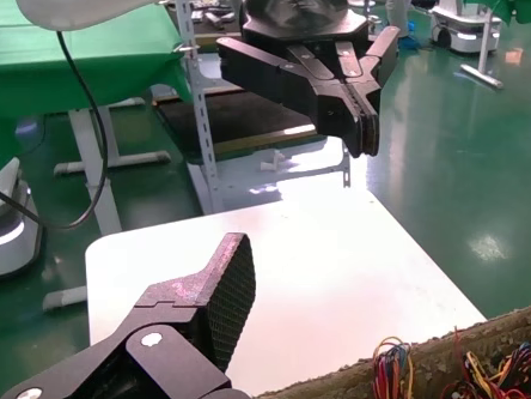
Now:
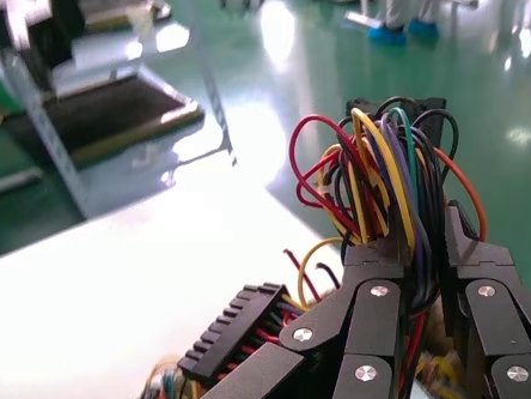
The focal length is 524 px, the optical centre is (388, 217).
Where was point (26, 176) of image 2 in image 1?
[157, 155]
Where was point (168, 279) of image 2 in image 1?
[305, 273]
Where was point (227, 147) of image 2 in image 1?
[345, 169]
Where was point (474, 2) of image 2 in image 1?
out of view
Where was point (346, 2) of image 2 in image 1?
[464, 54]
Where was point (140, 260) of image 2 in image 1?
[282, 251]
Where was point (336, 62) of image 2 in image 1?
[445, 108]
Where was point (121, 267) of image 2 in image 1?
[265, 254]
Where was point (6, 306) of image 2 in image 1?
[168, 264]
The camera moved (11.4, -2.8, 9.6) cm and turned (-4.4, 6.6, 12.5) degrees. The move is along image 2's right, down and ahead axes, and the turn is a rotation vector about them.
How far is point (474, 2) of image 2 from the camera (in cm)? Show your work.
In image 1: out of view, so can't triangulate
Depth ≈ 376.4 cm
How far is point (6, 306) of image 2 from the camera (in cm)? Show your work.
In image 1: (168, 264)
Lens distortion: too large to triangulate
Depth ≈ 82.5 cm
